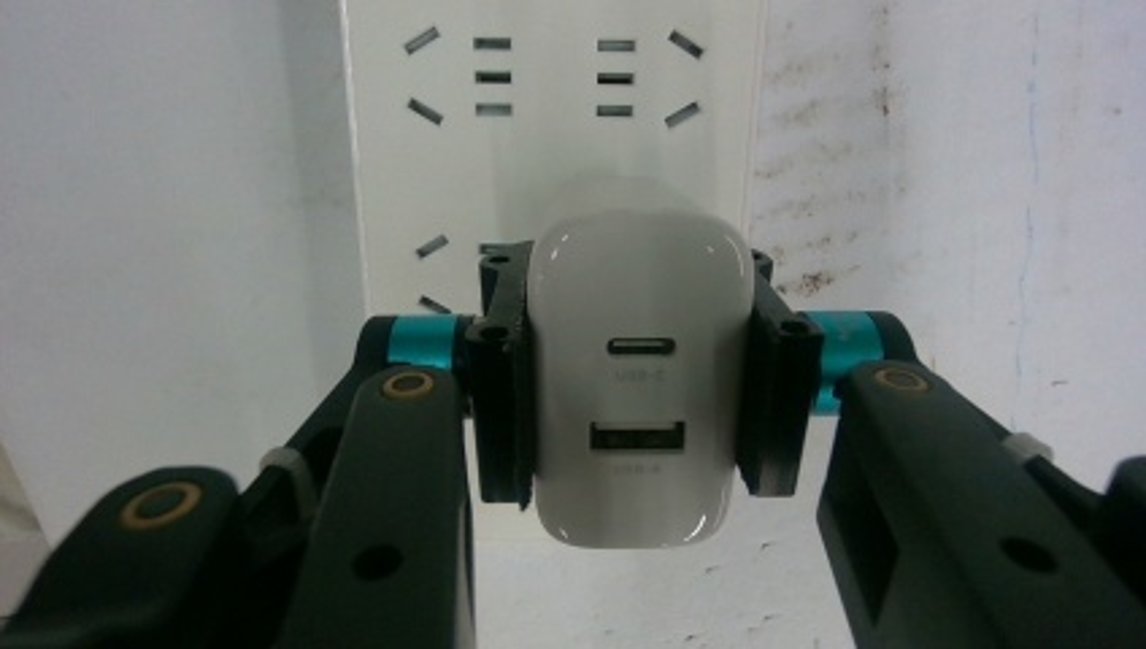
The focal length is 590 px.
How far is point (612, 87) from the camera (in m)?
0.12
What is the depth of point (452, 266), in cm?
13.1
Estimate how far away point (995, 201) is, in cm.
15.9
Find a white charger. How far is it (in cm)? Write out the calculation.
Pixel: (639, 263)
Edges: (537, 356), (738, 376)
Apparent size = sqrt((738 - 537)^2 + (376 - 356)^2) = 202 px
Actual size ≈ 2.4 cm
Depth = focal length * actual size / apparent size = 590 * 2.4 / 202 = 7.0 cm
